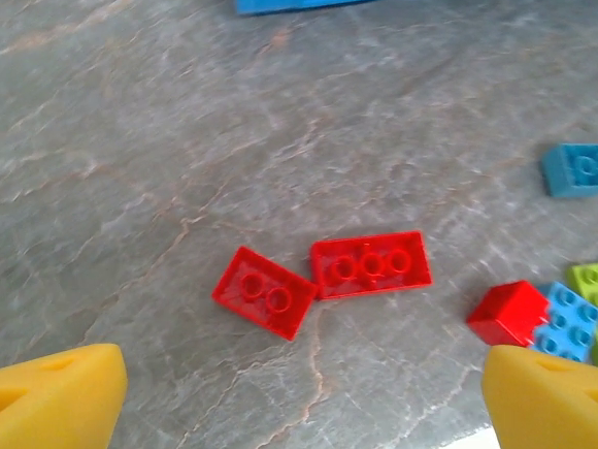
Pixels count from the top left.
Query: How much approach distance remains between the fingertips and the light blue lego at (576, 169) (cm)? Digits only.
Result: 18.6
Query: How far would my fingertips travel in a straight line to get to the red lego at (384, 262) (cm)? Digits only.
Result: 14.5
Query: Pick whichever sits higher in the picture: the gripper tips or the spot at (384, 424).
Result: the gripper tips
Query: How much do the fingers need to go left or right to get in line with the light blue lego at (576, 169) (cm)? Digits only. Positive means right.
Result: +18.1
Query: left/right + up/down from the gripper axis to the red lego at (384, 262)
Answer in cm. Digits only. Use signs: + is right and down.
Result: +4.6, +5.3
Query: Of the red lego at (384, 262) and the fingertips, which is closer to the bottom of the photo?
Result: the fingertips
